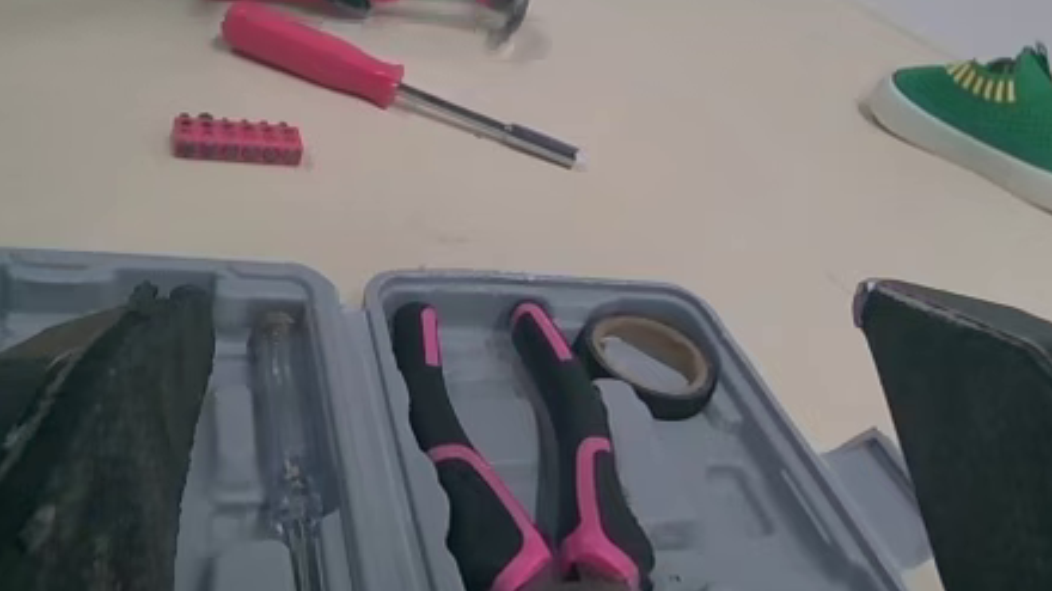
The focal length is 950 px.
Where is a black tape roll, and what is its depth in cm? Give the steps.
Pixel: (670, 345)
Opposite edges: (588, 321), (706, 399)
Apparent span = √((706 - 588)² + (399 - 321)²) = 141 px
True span ≈ 4.4 cm
Distance from the camera = focal length × true span / apparent span = 950 × 4.4 / 141 = 29.6 cm
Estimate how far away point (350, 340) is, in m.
0.262
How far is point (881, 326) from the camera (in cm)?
9.5
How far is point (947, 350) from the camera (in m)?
0.083
